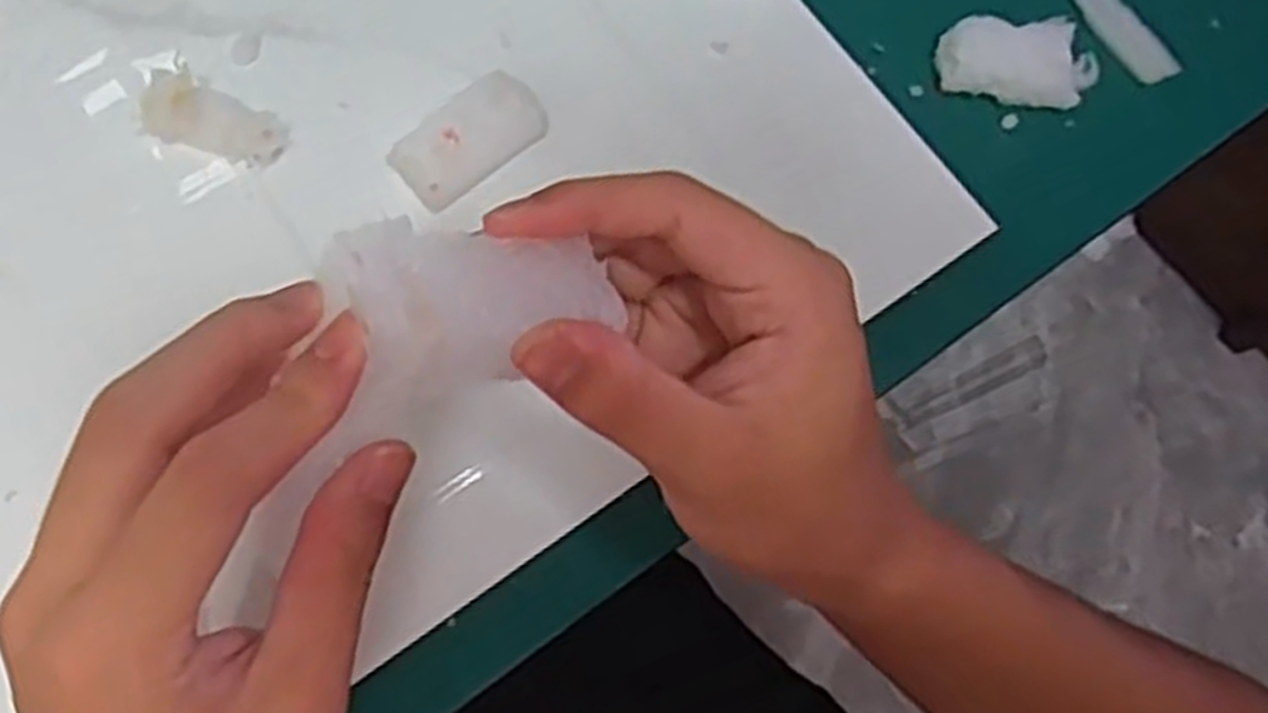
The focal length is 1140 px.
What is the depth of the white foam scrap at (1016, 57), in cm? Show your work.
Edges: (933, 60), (1097, 65)
Actual span ≈ 6.2 cm
Span in pixels = √((1097 − 933)² + (65 − 60)²) = 164 px
Distance from the camera = focal length × actual span ÷ span in pixels = 1140 × 6.2 ÷ 164 = 43.1 cm
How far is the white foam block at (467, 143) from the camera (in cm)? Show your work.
Edges: (406, 185), (532, 91)
Actual span ≈ 5.6 cm
Span in pixels = √((532 − 406)² + (185 − 91)²) = 157 px
Distance from the camera = focal length × actual span ÷ span in pixels = 1140 × 5.6 ÷ 157 = 40.7 cm
